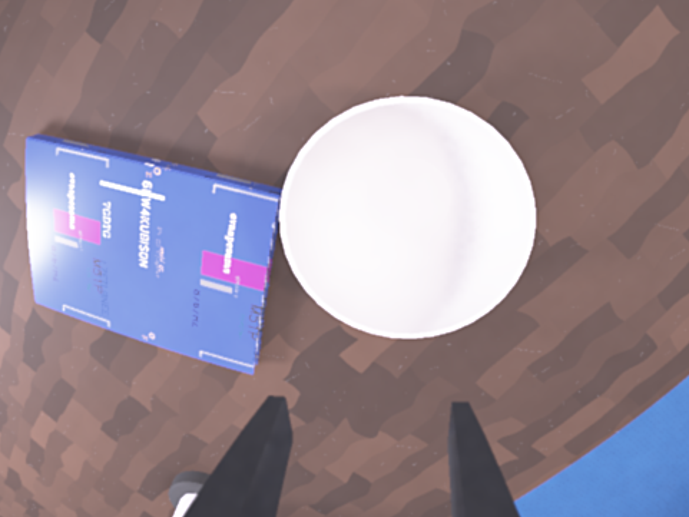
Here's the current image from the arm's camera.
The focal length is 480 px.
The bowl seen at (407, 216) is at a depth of 33 centimetres.
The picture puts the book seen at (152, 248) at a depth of 35 centimetres.
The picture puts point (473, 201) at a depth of 31 centimetres.
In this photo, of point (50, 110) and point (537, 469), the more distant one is point (537, 469).
